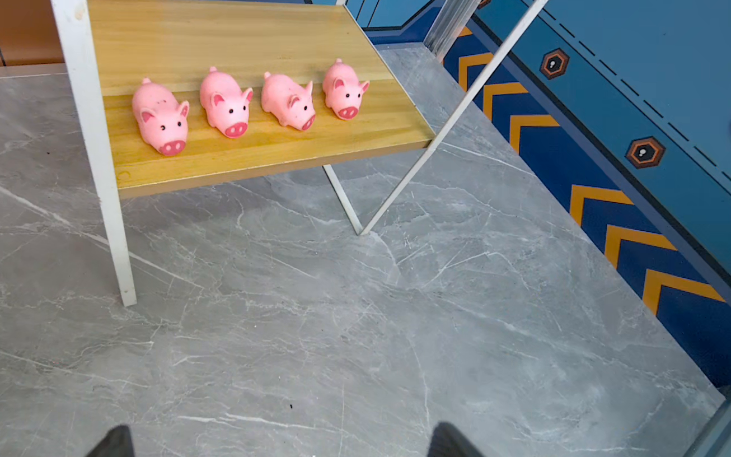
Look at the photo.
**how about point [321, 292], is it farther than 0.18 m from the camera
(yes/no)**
yes

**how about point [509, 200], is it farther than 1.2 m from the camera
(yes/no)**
no

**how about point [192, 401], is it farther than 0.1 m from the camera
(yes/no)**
yes

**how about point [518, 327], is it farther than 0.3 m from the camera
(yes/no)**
yes

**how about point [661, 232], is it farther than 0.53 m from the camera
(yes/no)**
yes

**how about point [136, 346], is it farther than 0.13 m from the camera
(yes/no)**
yes

